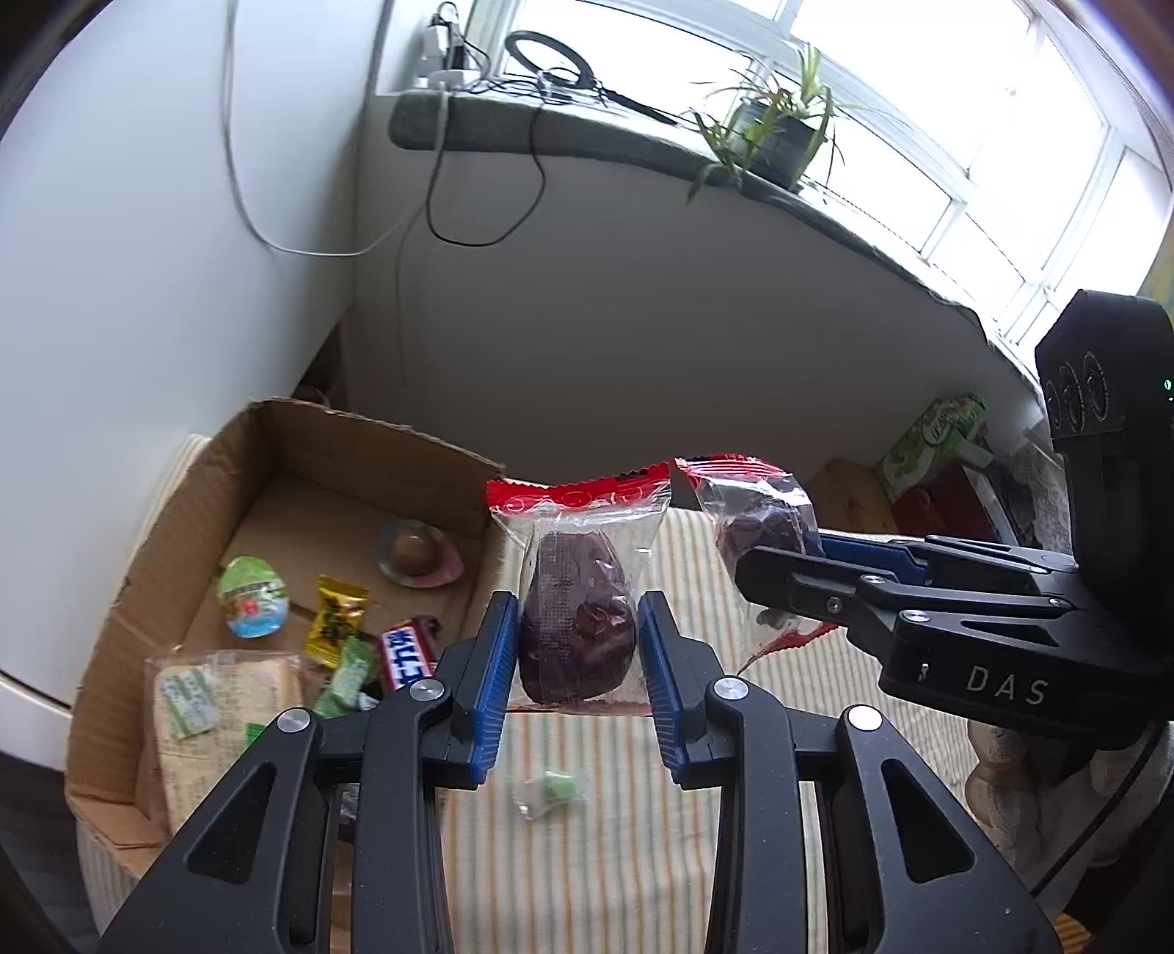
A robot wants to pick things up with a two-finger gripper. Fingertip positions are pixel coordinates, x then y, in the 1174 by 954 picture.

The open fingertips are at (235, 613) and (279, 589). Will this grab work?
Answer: No

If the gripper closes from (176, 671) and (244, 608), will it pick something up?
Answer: No

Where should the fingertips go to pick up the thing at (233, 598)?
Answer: [[216, 627], [299, 575]]

